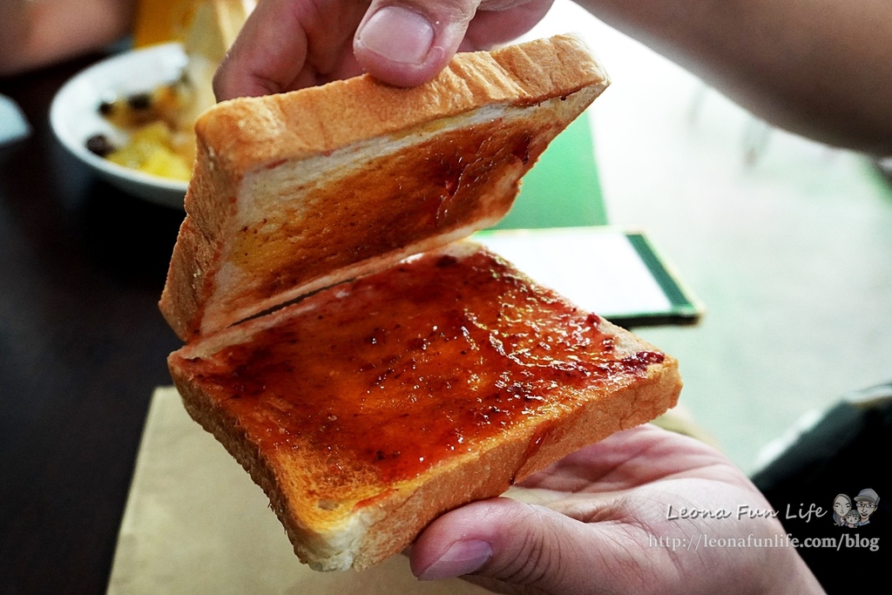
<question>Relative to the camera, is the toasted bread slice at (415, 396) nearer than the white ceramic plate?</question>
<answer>yes</answer>
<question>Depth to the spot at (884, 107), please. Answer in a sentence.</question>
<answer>Along the camera's viewing axis, the spot at (884, 107) is 11.6 inches out.</answer>
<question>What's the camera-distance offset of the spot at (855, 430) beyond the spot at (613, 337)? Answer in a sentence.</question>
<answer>Seen from the camera, the spot at (855, 430) lies further off than the spot at (613, 337) by about 2.7 inches.</answer>
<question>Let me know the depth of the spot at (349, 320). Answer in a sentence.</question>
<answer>In camera coordinates, the spot at (349, 320) has a depth of 9.4 inches.</answer>
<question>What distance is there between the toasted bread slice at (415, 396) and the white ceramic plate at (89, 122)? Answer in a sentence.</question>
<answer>Between the toasted bread slice at (415, 396) and the white ceramic plate at (89, 122), the distance is 10.3 inches.</answer>
